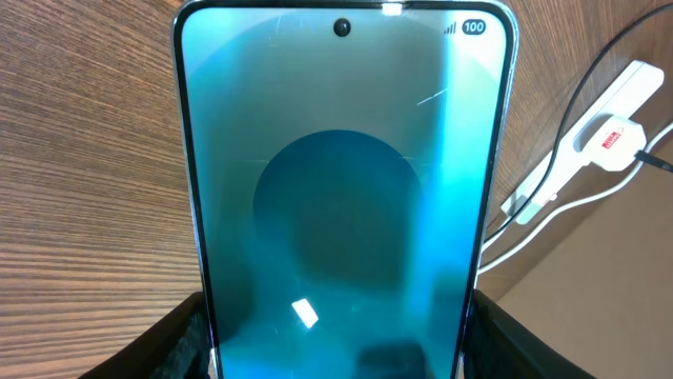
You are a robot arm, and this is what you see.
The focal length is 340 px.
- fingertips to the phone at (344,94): 5.9 centimetres.
